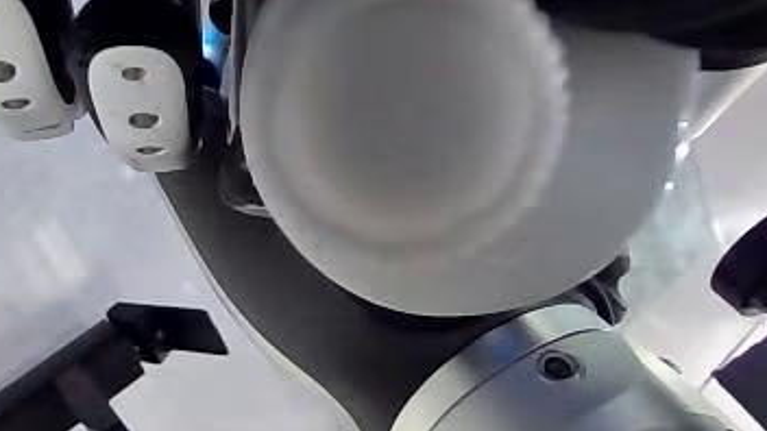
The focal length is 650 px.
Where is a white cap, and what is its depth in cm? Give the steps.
Location: (425, 116)
Endpoints: (244, 60), (642, 221)
Size in the image = √((642 - 244)² + (221 - 60)²) = 429 px
Physical size ≈ 4.6 cm
Distance = focal length · physical size / size in the image = 650 · 4.6 / 429 = 7.0 cm
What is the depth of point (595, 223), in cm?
7.0
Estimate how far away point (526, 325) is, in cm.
17.3
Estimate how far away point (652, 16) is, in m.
0.06
